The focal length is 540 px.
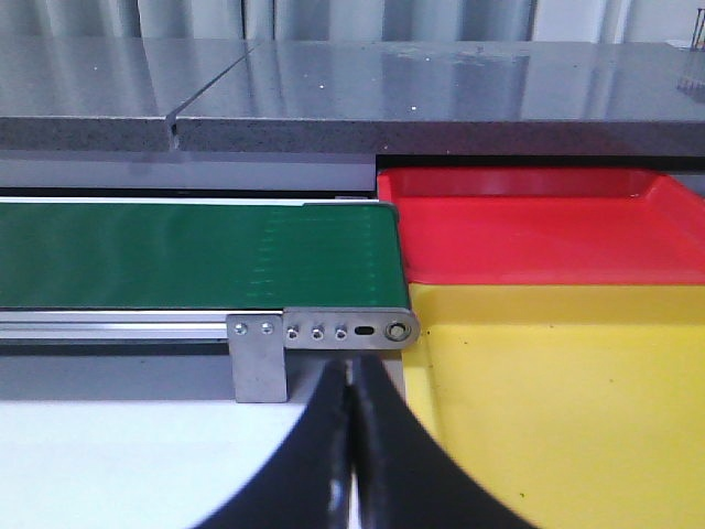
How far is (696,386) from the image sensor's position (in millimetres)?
359

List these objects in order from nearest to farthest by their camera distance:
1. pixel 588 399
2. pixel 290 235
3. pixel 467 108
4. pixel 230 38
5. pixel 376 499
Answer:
pixel 376 499, pixel 588 399, pixel 290 235, pixel 467 108, pixel 230 38

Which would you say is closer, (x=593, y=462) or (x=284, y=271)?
(x=593, y=462)

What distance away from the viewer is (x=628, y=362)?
1.245ft

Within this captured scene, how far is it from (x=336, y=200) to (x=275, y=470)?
575 mm

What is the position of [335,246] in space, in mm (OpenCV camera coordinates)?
(-10, -4, 391)

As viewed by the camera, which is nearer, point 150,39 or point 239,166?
point 239,166

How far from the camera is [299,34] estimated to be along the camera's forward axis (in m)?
1.162

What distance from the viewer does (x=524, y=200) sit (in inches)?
24.46

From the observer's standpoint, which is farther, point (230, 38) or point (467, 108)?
point (230, 38)

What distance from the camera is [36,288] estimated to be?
34.2cm

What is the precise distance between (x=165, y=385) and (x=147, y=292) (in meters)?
0.070

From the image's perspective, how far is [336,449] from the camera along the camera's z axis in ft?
0.258

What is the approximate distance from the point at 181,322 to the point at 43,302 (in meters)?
0.084

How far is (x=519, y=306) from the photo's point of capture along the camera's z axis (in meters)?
0.413

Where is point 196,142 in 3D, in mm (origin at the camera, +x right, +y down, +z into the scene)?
(-168, -120, 601)

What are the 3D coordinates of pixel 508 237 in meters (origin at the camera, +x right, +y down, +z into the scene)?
(0.159, -0.014, 0.543)

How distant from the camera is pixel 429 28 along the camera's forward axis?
1162 mm

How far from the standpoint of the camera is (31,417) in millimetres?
340

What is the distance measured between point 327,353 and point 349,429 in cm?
29.2

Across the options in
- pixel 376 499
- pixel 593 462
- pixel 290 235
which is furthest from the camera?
pixel 290 235

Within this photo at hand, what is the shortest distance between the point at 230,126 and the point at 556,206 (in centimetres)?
37.0

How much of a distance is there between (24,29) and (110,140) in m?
0.820
